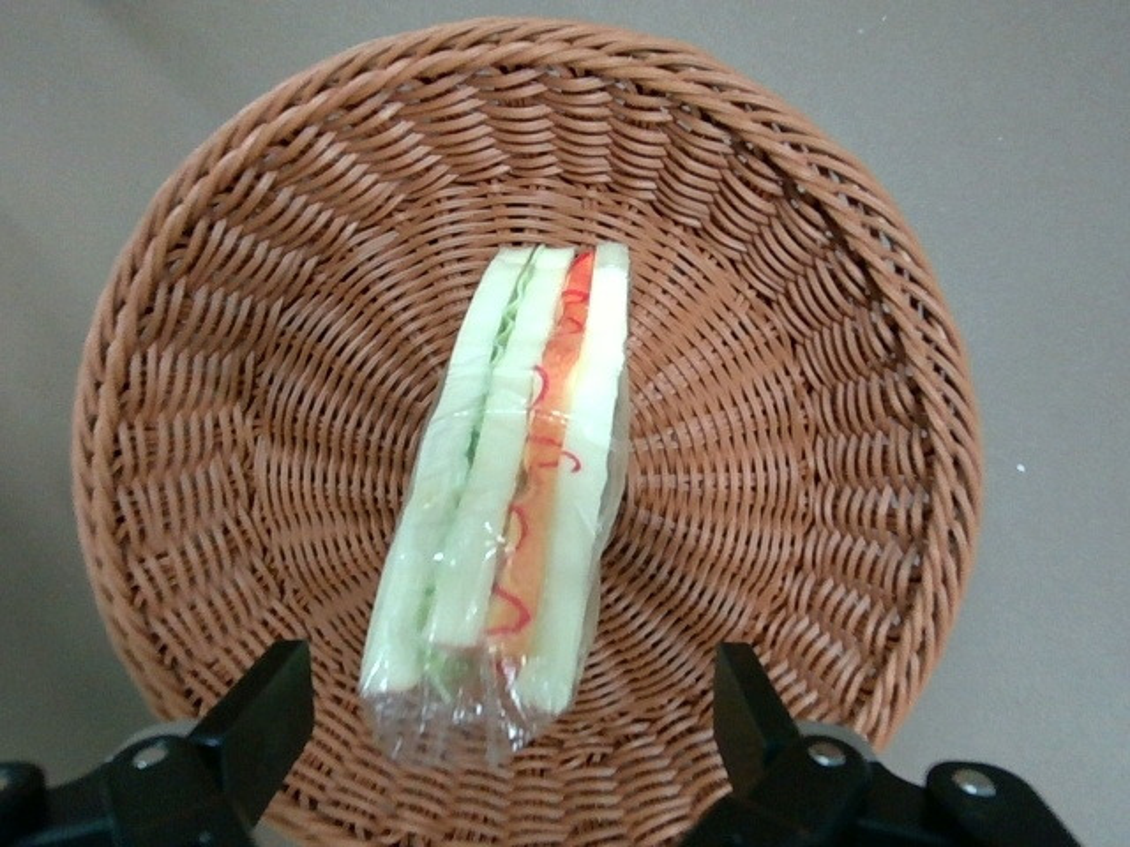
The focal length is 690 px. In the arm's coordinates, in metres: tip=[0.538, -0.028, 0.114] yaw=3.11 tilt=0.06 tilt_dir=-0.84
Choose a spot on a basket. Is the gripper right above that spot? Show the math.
Basket: pixel (214, 353)
Where the gripper would land: (519, 651)
Gap right in the image ≈ -0.118 m
Gap up in the image ≈ 0.071 m
Image right, in the arm's axes = (cos(yaw), sin(yaw)) = (cos(3.11), sin(3.11)) = (-1.000, 0.032)
Image up, in the arm's axes = (-sin(yaw), cos(yaw)) = (-0.032, -1.000)
Move = gap right · image right + gap up · image up = -0.118 · (-1.000, 0.032) + 0.071 · (-0.032, -1.000) = (0.116, -0.075) m
New position = tip + move = (0.538, -0.028) + (0.116, -0.075) = (0.654, -0.103) m
Length of the move = √(0.116² + (-0.075)²) = 0.138 m
Lined up (within 0.02 m)? 0.138 ≥ 0.02, so no
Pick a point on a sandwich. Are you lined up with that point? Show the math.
Sandwich: pixel (514, 512)
Where the gripper would land: (519, 651)
Gap right in the image ≈ -0.001 m
Gap up in the image ≈ 0.033 m
Image right, in the arm's axes = (cos(yaw), sin(yaw)) = (cos(3.11), sin(3.11)) = (-1.000, 0.032)
Image up, in the arm's axes = (-sin(yaw), cos(yaw)) = (-0.032, -1.000)
Move = gap right · image right + gap up · image up = -0.001 · (-1.000, 0.032) + 0.033 · (-0.032, -1.000) = (0.000, -0.033) m
New position = tip + move = (0.538, -0.028) + (0.000, -0.033) = (0.538, -0.061) m
Length of the move = √(0.000² + (-0.033)²) = 0.033 m
Lined up (within 0.02 m)? 0.033 ≥ 0.02, so no
